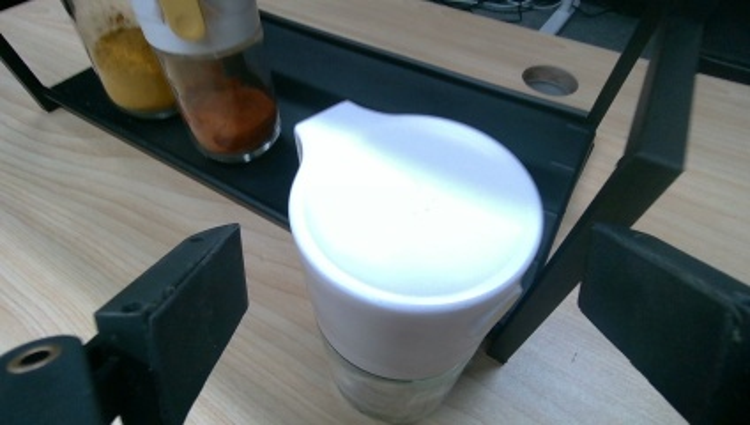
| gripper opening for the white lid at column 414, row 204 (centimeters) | 5.1 |
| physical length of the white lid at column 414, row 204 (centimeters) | 7.2 |
